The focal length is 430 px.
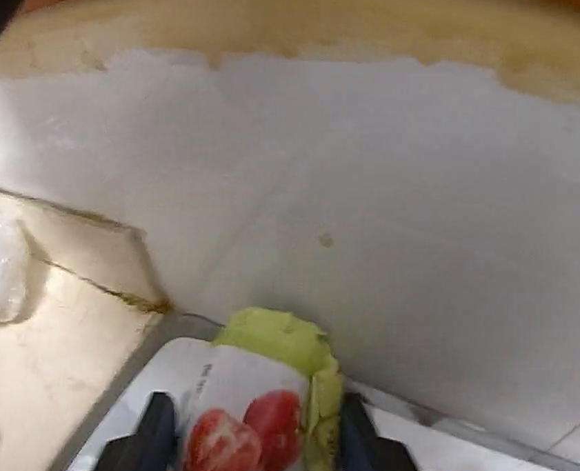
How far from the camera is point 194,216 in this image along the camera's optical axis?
112mm

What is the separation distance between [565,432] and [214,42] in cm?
13.4

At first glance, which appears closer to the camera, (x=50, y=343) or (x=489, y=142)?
(x=489, y=142)

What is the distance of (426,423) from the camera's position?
0.118 meters

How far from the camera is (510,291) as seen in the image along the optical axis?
0.078 metres

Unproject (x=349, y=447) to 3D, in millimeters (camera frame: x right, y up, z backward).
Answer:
(15, -51, -93)

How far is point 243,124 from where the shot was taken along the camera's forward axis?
8.3cm

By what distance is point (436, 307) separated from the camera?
9.2cm

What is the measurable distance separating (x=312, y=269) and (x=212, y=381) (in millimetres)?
38

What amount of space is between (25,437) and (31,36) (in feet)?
0.444

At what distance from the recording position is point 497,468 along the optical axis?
106 millimetres

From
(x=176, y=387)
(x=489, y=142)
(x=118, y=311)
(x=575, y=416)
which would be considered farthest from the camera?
(x=118, y=311)

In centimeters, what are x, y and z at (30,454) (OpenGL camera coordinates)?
(-9.2, -7.6, -11.4)

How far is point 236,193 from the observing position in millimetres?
98

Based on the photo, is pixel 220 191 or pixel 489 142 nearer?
pixel 489 142

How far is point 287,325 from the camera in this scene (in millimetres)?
109

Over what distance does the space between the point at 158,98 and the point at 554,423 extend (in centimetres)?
13.5

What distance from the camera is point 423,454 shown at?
0.112 metres

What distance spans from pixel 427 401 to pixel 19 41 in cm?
16.0

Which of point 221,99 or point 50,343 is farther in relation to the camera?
point 50,343

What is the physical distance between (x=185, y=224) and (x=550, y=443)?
0.429ft

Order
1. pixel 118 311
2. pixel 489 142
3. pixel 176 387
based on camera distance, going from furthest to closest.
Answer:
pixel 118 311 > pixel 176 387 > pixel 489 142

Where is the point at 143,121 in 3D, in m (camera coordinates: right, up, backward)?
(-0.034, 0.028, -0.095)
